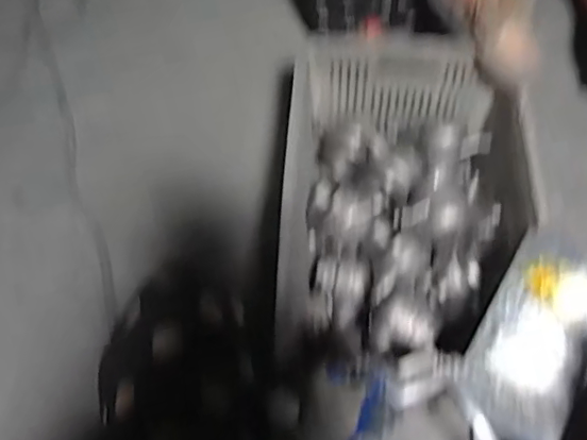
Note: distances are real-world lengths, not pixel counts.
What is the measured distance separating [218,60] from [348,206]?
0.518 metres

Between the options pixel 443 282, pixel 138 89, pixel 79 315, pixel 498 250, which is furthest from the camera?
pixel 138 89

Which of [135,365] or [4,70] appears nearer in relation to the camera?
[135,365]

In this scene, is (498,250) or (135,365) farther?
(498,250)

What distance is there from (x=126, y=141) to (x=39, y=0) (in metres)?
0.411

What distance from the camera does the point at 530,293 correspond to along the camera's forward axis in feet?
2.195

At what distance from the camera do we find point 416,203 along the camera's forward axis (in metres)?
0.825

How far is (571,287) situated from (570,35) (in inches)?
29.47

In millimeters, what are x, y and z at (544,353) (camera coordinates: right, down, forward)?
(275, 146, 633)

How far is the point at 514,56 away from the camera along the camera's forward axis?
798mm

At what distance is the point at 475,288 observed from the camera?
77.1cm

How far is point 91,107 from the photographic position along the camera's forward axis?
1.127 meters

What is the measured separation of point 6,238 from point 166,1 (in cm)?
56.2

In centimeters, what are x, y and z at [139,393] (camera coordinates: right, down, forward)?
(-12.0, 13.7, 47.8)

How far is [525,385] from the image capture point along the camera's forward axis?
61.9cm

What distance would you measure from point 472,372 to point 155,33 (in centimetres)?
89.8

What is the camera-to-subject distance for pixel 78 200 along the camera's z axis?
1072 millimetres

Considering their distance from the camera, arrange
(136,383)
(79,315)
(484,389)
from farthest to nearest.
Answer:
(79,315) → (484,389) → (136,383)

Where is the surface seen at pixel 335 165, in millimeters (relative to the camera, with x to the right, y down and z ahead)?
(70, -89, 971)

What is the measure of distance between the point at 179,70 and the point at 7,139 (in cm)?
33.1

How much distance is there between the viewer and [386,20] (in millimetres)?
1087

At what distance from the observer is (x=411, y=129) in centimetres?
95.6

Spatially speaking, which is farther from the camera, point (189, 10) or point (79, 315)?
point (189, 10)
